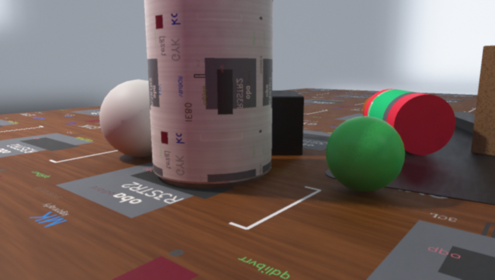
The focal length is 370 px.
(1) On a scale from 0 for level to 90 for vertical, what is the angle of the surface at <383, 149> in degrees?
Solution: about 73 deg
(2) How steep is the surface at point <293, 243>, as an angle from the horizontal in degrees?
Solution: about 0 deg
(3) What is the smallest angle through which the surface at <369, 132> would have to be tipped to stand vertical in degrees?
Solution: about 43 deg
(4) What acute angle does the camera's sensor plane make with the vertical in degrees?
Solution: about 11 deg
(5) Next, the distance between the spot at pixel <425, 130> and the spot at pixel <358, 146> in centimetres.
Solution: about 12.4 centimeters
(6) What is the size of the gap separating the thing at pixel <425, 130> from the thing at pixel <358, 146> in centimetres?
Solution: about 7.3 centimeters
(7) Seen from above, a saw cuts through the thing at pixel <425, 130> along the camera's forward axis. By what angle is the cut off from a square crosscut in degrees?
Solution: about 90 deg
